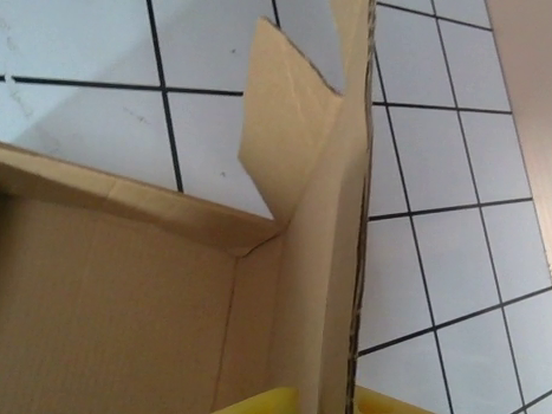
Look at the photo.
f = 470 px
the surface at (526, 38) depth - 0.50 meters
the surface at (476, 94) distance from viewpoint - 0.49 meters
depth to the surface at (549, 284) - 0.48 meters
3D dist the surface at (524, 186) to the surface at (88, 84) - 0.44 meters
